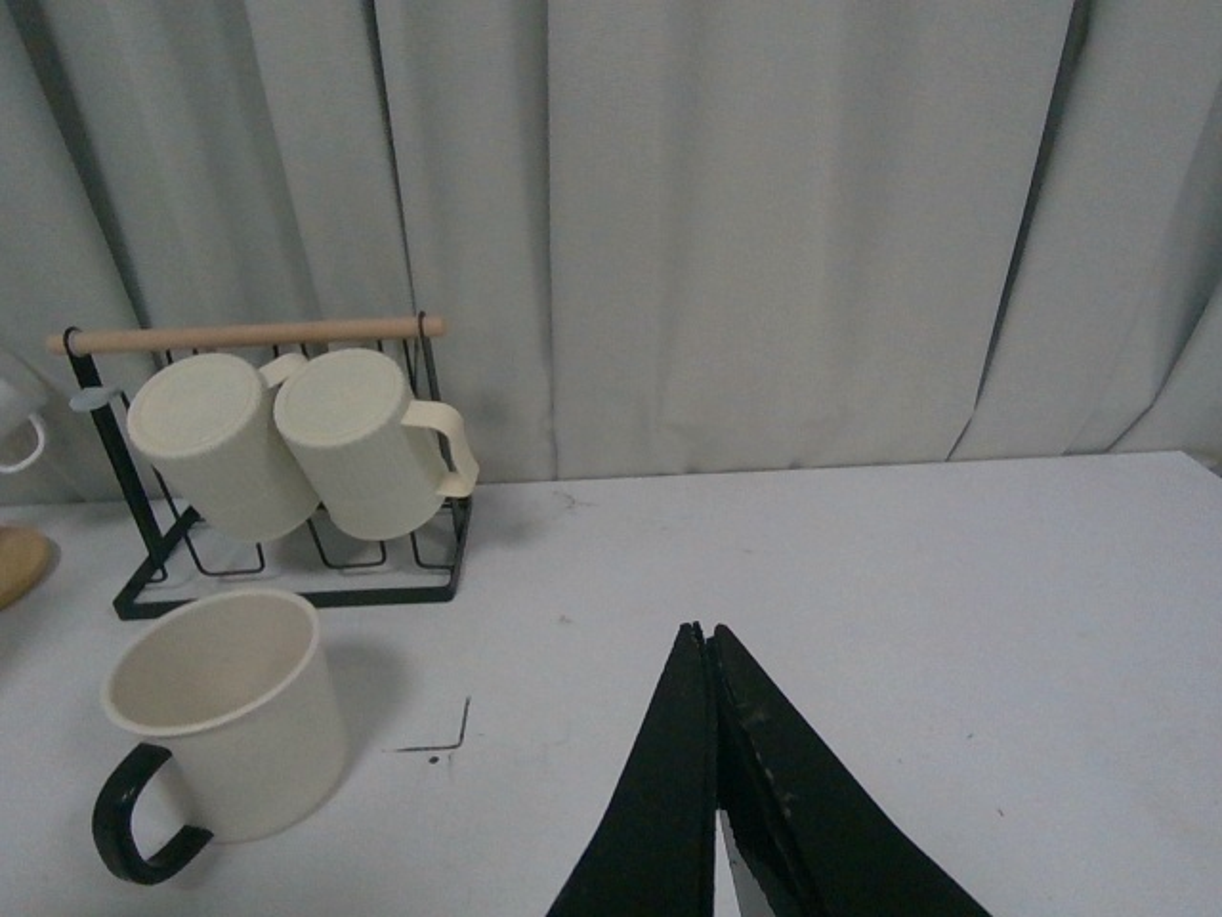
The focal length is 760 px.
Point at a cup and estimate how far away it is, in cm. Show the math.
Position in the image: (226, 692)
Opposite edges: (178, 610), (232, 840)
Size in pixels = sqrt((232 - 178)^2 + (840 - 610)^2) = 236 px
Actual size ≈ 11.2 cm
Distance from the camera = focal length * actual size / size in pixels = 760 * 11.2 / 236 = 36.1 cm
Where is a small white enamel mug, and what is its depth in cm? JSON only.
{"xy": [201, 425], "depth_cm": 41.0}
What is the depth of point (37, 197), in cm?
47.4
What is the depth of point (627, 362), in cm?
56.9
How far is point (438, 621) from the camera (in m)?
0.497
